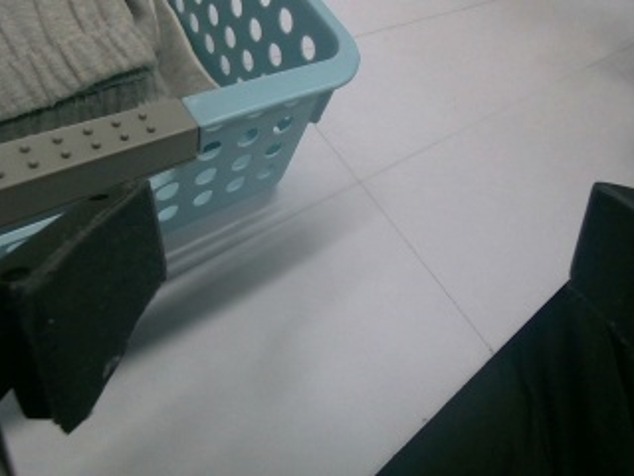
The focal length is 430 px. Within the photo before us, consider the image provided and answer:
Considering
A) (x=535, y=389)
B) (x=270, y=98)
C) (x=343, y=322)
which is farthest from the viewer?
(x=535, y=389)

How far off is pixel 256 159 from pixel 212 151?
0.087 ft

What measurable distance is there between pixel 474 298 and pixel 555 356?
106 mm

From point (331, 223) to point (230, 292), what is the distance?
0.06m

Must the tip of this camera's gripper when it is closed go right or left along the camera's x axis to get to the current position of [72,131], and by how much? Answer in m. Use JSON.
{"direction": "left", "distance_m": 0.066}

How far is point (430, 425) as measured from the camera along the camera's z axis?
0.601 ft

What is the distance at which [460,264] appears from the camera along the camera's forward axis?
8.57 inches

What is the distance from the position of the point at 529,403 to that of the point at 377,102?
0.688ft

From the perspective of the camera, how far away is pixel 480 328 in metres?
0.20

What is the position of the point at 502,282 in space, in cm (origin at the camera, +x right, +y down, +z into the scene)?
(9.7, 2.3, 22.0)

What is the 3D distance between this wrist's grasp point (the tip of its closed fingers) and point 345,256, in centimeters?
9.5

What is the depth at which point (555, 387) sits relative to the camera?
0.26 metres

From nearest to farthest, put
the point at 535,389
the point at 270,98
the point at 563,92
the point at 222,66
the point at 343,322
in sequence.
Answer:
the point at 270,98 < the point at 343,322 < the point at 222,66 < the point at 535,389 < the point at 563,92

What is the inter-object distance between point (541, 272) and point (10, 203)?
23.5 centimetres

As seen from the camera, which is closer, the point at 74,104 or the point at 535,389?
the point at 74,104

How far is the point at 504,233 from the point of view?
0.24 m

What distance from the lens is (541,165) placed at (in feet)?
0.90

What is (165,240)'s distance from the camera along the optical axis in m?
0.18

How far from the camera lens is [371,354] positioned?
183mm

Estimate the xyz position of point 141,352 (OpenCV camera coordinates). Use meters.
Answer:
(-0.063, 0.041, 0.159)

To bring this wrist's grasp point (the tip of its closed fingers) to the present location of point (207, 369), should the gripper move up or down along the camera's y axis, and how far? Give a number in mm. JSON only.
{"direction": "down", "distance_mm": 54}

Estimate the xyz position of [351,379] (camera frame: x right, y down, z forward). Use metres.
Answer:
(0.014, 0.058, 0.175)

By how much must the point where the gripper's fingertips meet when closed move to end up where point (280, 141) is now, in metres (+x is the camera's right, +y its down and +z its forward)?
(-0.025, -0.033, 0.060)

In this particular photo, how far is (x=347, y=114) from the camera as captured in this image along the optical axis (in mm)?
245

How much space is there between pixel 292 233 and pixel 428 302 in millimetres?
73

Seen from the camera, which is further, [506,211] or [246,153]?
[506,211]

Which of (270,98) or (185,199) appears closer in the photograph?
(270,98)
